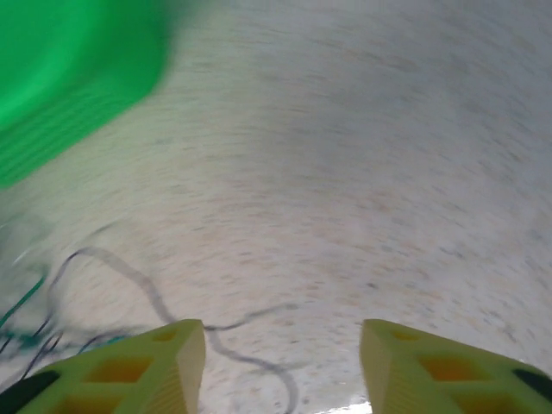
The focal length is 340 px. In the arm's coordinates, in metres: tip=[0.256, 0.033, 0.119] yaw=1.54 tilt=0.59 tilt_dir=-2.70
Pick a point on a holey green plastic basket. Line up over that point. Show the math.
Holey green plastic basket: pixel (79, 59)
Spot straight below the gripper: (336, 278)
Offset right in the picture ≈ -0.096 m
Offset up in the picture ≈ 0.104 m
Picture right, in the arm's axes = (cos(yaw), sin(yaw)) = (cos(1.54), sin(1.54)) = (0.031, 1.000)
Picture up, in the arm's axes = (-sin(yaw), cos(yaw)) = (-1.000, 0.031)
Move = offset right × picture right + offset up × picture up = -0.096 × (0.031, 1.000) + 0.104 × (-1.000, 0.031) = (-0.107, -0.093) m
Goal = tip + move = (0.256, 0.033) + (-0.107, -0.093) = (0.149, -0.060) m
Distance to move = √((-0.107)² + (-0.093)²) = 0.142 m
Lined up before the move (within 0.02 m)? 0.142 ≥ 0.02, so no
